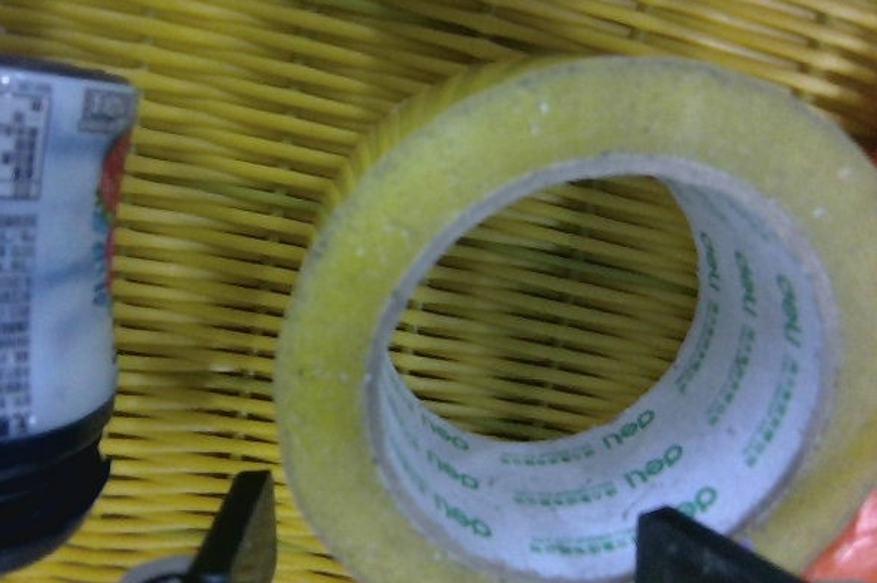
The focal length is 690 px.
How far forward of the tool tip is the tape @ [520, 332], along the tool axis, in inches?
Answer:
Around 0.6 in to go.
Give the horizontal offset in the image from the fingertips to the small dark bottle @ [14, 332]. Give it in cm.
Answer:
Looks like 7.6 cm to the left.
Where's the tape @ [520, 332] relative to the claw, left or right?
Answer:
It's right for the tape @ [520, 332].
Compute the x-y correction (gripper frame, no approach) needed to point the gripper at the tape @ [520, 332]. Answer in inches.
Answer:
Move 0.7 in to the right and 1.3 in up.
